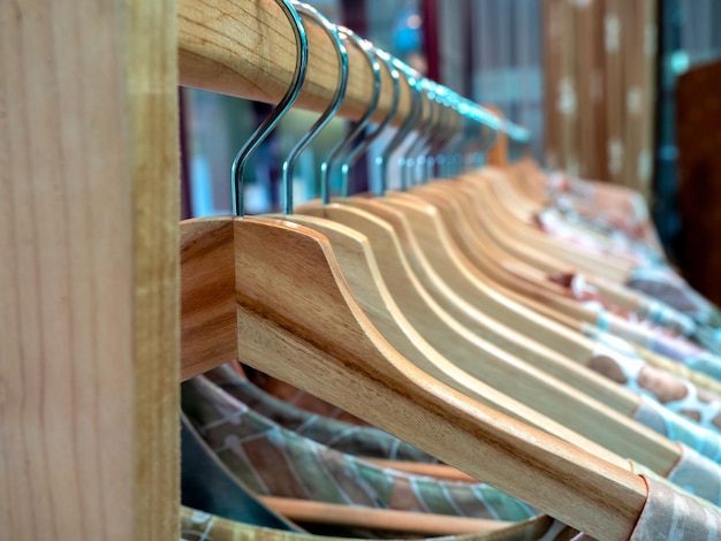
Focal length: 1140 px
From where this photo was taken, how far away is the wooden hanger at pixel 361,368? Report lengths in millimeters.
approx. 460 millimetres
What is the longest measurement of the teal metal hook at pixel 362,121? Report lengths in millimeters.
approx. 87 millimetres
For the log: distance between the wooden hanger at pixel 361,368 and the teal metal hook at pixel 362,121? Report lengths in millimeters.
approx. 191 millimetres
